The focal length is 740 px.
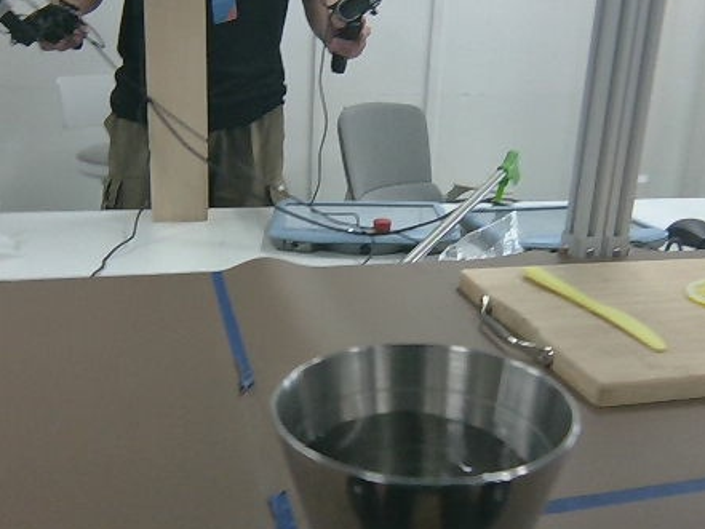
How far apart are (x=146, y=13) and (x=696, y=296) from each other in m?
0.918

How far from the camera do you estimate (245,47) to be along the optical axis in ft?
5.075

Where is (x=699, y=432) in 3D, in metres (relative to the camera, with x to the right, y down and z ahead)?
(0.210, 0.102, 0.449)

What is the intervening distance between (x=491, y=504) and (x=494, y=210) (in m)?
1.181

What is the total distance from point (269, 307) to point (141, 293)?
0.376 feet

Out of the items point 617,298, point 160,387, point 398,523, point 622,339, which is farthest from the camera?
point 617,298

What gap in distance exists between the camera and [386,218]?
115.2 cm

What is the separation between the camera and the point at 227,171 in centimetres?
162.9

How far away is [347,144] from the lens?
2054 millimetres

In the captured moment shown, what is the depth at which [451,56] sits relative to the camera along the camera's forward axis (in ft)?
8.490

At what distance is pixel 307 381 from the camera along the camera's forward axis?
21.9 cm

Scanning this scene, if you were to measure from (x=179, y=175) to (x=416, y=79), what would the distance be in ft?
4.952

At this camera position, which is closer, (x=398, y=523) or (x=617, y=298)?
(x=398, y=523)

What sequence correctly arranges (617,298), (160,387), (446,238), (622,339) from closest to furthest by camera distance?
(160,387) → (622,339) → (617,298) → (446,238)

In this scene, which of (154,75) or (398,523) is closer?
(398,523)

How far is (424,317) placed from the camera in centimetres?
61.2

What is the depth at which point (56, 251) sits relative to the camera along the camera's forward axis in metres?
1.104

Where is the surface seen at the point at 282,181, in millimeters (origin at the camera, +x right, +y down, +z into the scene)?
(-165, -195, 1746)

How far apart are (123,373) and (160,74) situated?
2.669 ft

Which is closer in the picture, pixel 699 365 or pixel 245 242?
pixel 699 365

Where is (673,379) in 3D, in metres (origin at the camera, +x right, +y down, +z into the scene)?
(0.208, 0.075, 0.480)

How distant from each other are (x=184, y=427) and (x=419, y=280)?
1.048 feet

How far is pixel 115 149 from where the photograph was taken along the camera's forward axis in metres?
1.599
